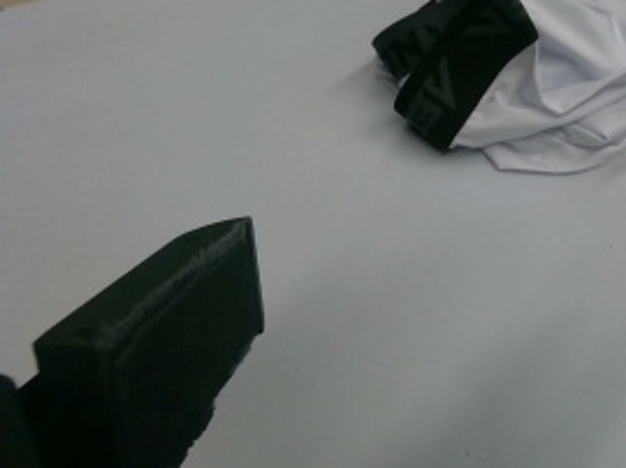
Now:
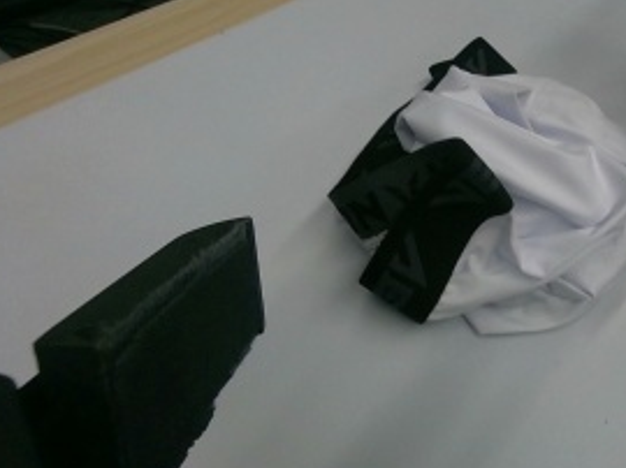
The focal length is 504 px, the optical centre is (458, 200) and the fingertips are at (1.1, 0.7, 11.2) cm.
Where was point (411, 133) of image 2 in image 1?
out of view
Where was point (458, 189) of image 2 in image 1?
[490, 19]
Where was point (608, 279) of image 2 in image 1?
[622, 128]
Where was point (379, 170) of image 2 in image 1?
[420, 10]
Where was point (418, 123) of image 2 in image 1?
out of view
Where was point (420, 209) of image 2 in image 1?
[454, 38]
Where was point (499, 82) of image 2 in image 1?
out of view
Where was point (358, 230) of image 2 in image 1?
[395, 69]
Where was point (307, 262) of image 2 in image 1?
[346, 105]
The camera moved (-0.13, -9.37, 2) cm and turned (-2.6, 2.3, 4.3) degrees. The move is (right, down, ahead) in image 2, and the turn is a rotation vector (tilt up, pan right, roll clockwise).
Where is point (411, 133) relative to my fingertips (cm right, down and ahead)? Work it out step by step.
Match in image 1: out of view, so can't triangulate
Depth by eye ≈ 26.0 cm
Right of the camera = (x - centre x) × depth / focal length = (411 - 458) × 26.0 / 504 = -2.4 cm
Down from the camera = (y - centre y) × depth / focal length = (133 - 200) × 26.0 / 504 = -3.5 cm
Offset = (right, down, depth) - fingertips = (-2.4, -3.5, 26.0) - (1.1, 0.7, 11.2) = (-3.5, -4.2, 14.8) cm
If I closed now, would that point be between the fingertips? no
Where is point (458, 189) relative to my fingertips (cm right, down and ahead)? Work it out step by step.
Match in image 1: (490, 19)
Lens distortion: small
Without the rotation = (490, 19) rotated by (2.6, -2.3, -4.3) degrees = (455, -8)
Disparity in y = -8 - 189 = -197 px
Pixels from centre = -8 - 200 = -208 px
Depth = (focal length × move down - pixels from centre × move ahead) / disparity = (504 × (-9.37) - (-208) × 2) / (-197) = (-4722.48 - (-416)) / (-197) = -4306.48 / (-197) = 21.9 cm
Right of the camera = (x - centre x) × depth / focal length = (458 - 458) × 21.9 / 504 = 0.0 cm
Down from the camera = (y - centre y) × depth / focal length = (189 - 200) × 21.9 / 504 = -0.5 cm
Offset = (right, down, depth) - fingertips = (0.0, -0.5, 21.9) - (1.1, 0.7, 11.2) = (-1.1, -1.2, 10.7) cm
If I closed now, would that point be between the fingertips? no
